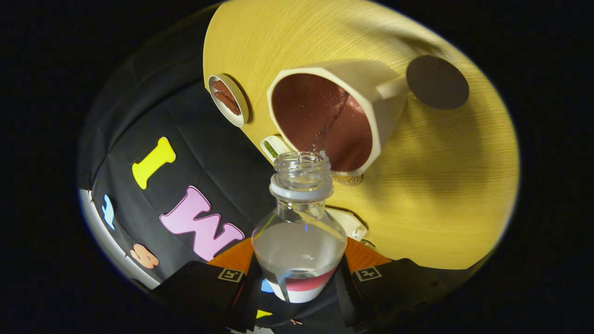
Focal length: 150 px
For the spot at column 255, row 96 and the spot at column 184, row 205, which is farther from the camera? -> spot at column 184, row 205
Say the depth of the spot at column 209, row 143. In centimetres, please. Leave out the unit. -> 59.4
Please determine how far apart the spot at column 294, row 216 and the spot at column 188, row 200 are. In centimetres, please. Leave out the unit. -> 67.5
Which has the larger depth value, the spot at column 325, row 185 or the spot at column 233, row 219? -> spot at column 233, row 219
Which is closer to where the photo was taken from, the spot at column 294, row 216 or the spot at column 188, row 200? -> spot at column 294, row 216
